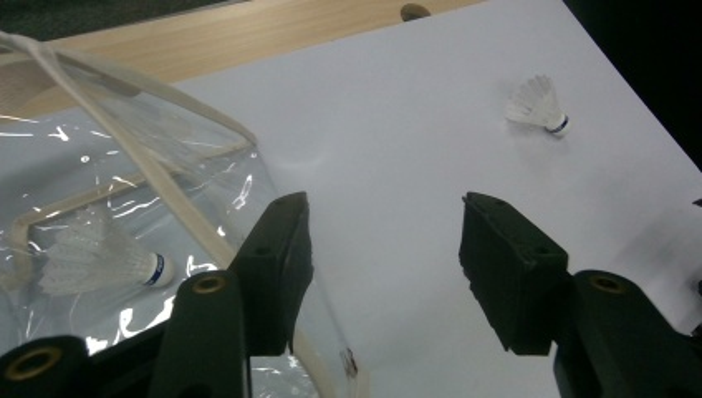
the shuttlecock near [96, 262] further than 68cm from cam
Answer yes or no. (Use "not visible" if it's out of view.) no
Which of the spot at [269, 42] and the spot at [442, 289] is at the front, depth-wise? spot at [442, 289]
